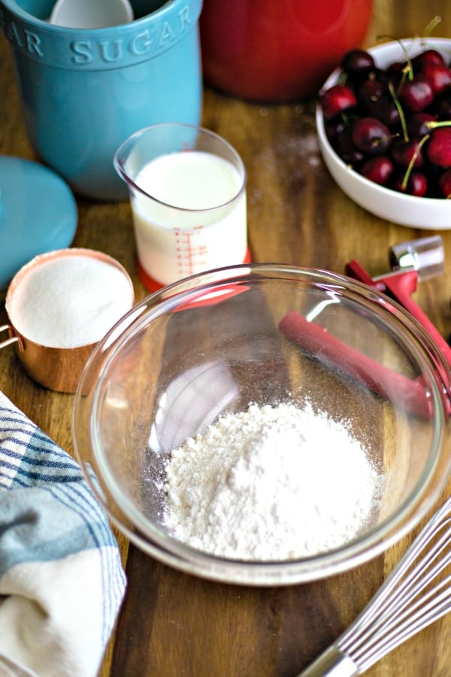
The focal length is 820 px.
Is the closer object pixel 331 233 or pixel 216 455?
pixel 216 455

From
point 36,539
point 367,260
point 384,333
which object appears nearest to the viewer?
point 36,539

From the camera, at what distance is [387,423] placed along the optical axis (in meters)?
0.73

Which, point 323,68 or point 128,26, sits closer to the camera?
point 128,26

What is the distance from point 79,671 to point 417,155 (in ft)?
1.92

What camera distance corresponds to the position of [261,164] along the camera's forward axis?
3.26 feet

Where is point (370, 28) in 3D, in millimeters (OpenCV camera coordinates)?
(197, -420, 1112)

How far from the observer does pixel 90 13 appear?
889 mm

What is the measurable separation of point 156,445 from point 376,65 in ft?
1.75

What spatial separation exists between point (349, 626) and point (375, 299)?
0.28 m

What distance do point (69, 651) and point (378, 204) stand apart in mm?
556

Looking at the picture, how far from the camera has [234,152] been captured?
0.85 meters

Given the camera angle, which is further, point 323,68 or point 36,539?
point 323,68

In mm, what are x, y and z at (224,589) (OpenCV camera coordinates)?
(-1, 207, 679)

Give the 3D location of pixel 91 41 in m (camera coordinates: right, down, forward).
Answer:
(-0.13, -0.28, 0.77)

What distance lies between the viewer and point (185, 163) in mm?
869

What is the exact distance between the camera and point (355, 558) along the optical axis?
570 mm

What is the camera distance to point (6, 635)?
610 mm

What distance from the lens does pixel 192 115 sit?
0.94m

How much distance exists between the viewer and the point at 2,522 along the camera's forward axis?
64cm

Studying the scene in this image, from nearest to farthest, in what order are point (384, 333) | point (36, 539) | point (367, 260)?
point (36, 539) → point (384, 333) → point (367, 260)

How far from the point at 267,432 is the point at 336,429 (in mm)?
71

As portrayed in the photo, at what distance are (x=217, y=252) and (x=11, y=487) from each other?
308 millimetres
